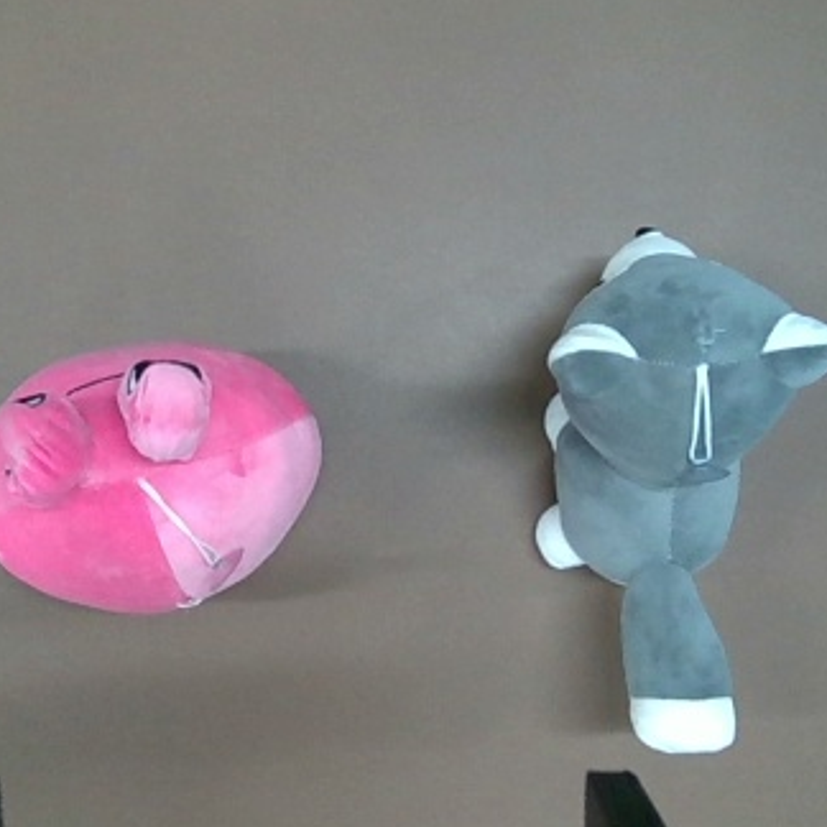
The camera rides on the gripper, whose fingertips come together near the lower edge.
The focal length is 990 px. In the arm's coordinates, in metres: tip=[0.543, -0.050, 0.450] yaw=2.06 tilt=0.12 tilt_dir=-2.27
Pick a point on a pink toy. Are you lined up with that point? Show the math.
Pink toy: pixel (141, 473)
Going straight down, the gripper lands at: (369, 522)
Offset right in the picture ≈ -0.104 m
Offset up in the picture ≈ 0.039 m
Picture right, in the arm's axes = (cos(yaw), sin(yaw)) = (cos(2.06), sin(2.06)) = (-0.470, 0.883)
Picture up, in the arm's axes = (-sin(yaw), cos(yaw)) = (-0.883, -0.470)
Move = offset right × picture right + offset up × picture up = -0.104 × (-0.470, 0.883) + 0.039 × (-0.883, -0.470) = (0.014, -0.110) m
New position = tip + move = (0.543, -0.050) + (0.014, -0.110) = (0.557, -0.160) m
Length of the move = √(0.014² + (-0.110)²) = 0.111 m
Lined up (within 0.02 m)? 0.111 ≥ 0.02, so no
